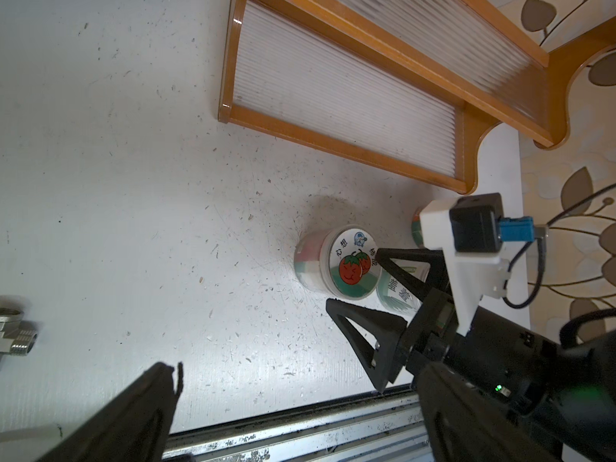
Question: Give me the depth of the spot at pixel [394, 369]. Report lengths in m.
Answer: About 0.214 m

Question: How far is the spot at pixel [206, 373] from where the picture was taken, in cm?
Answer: About 29.4 cm

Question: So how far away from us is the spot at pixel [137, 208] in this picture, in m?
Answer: About 0.275 m

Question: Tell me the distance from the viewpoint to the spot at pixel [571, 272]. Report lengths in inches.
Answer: About 25.6 in

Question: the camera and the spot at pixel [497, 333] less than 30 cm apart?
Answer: Yes

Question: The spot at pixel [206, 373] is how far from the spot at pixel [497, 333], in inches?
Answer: About 11.4 in

